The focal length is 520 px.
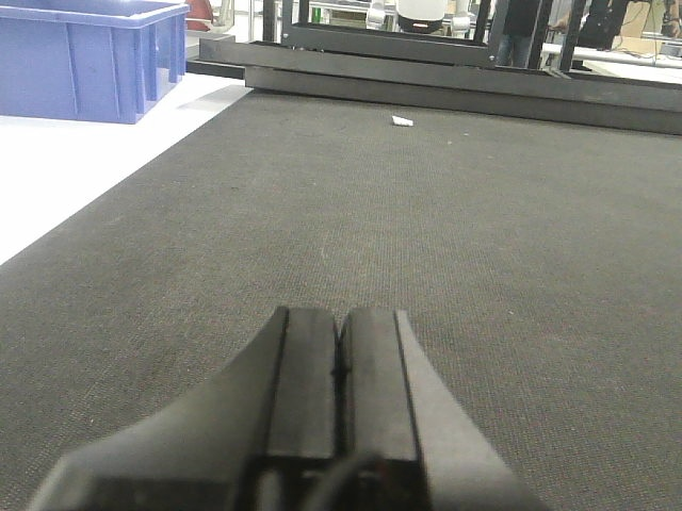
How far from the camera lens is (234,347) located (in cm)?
31.2

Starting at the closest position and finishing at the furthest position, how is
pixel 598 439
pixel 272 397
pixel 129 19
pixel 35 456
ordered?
1. pixel 272 397
2. pixel 35 456
3. pixel 598 439
4. pixel 129 19

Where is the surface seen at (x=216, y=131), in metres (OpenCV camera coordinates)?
(-0.157, -0.141, 0.744)

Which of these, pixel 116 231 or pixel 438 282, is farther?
pixel 116 231

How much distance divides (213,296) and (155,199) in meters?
0.188

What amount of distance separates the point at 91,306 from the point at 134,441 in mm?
303

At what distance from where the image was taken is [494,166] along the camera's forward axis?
684mm

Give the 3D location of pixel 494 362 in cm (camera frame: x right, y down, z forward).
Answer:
(10.1, 8.0, 32.1)

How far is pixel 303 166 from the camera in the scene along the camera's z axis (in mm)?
626

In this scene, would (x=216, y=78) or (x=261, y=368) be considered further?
(x=216, y=78)

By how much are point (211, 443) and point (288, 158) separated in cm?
59.8

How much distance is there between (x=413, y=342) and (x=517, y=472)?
0.189 meters

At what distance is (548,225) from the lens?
0.523 metres

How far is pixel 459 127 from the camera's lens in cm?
86.0

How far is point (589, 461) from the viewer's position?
0.259 m

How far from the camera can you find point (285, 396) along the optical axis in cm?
8.3

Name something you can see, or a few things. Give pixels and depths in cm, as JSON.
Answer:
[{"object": "blue bin", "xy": [86, 59], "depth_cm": 79.1}]

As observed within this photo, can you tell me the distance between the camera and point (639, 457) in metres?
0.263
